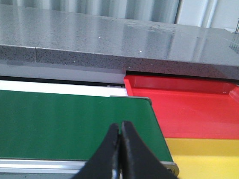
Work out how far the red tray at 188,107 is from the spot at pixel 149,0. Report lengths in m. Roughly is fine. Just the number.

0.73

Which is the far one, the spot at pixel 149,0 or the red tray at 188,107?

spot at pixel 149,0

Who's farther from the camera here, the spot at pixel 184,149 or the spot at pixel 191,90?

spot at pixel 191,90

Which one is deeper in the image, the spot at pixel 234,3 or the spot at pixel 68,92?

spot at pixel 234,3

Camera-to-spot at pixel 117,155 range? Report lengths in m. Roughly is fine. Just the number.

0.08

